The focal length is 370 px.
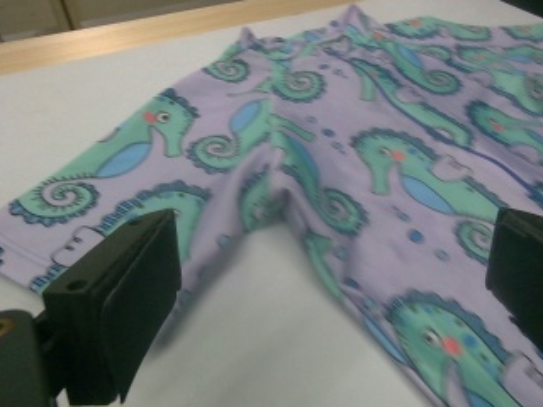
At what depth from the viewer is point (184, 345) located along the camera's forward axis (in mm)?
154

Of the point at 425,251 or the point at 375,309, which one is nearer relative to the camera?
the point at 375,309

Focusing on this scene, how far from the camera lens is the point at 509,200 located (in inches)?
8.24

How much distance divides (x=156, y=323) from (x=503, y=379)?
145 mm

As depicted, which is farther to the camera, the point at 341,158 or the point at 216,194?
the point at 341,158

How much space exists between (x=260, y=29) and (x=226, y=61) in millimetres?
84

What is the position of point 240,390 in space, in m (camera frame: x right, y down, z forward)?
(-0.012, 0.073, 0.143)

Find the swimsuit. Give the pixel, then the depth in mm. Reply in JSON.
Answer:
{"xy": [275, 182], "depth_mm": 195}

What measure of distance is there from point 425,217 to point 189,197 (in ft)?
0.437

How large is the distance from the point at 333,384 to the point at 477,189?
0.488ft

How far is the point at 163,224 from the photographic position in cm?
9.0

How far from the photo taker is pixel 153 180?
0.215m

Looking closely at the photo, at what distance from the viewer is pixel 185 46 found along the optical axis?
32.5cm

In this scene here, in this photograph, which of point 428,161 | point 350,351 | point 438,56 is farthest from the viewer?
point 438,56

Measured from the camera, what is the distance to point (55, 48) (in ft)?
1.156

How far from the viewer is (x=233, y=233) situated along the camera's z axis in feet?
0.584

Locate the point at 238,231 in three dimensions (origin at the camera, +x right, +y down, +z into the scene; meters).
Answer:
(-0.016, 0.014, 0.185)

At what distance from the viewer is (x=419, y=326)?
0.525ft
